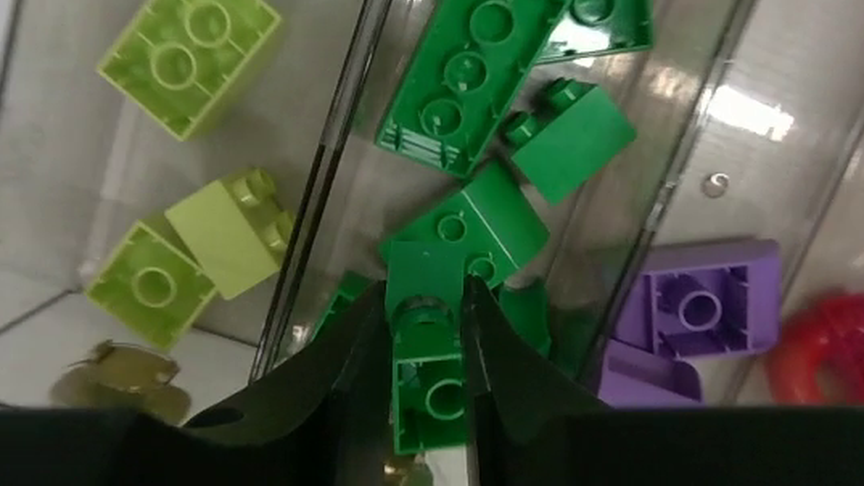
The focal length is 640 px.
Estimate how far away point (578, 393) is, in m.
0.082
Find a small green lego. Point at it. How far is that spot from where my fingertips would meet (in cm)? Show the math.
Where the fingertips would meet: at (428, 293), depth ≈ 14.9 cm
Small green lego: at (198, 41), depth ≈ 18.0 cm
Ahead = object depth - fingertip depth = 18.0 - 14.9 = 3.1 cm
Right of the fingertips ≈ -6.6 cm
Down from the fingertips ≈ -6.7 cm
Straight-line distance = √(ahead² + right² + down²) = √(3.1² + (-6.6)² + (-6.7)²) = 9.9 cm
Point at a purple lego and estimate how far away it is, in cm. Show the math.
Position in the image: (702, 301)
Edges: (692, 247), (700, 354)
Size in the image = √((700 - 692)² + (354 - 247)²) = 107 px
Real size ≈ 3.4 cm
Depth = focal length · real size / size in the image = 640 · 3.4 / 107 = 20.3 cm
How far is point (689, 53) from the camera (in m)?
0.164
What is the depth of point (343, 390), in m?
0.084
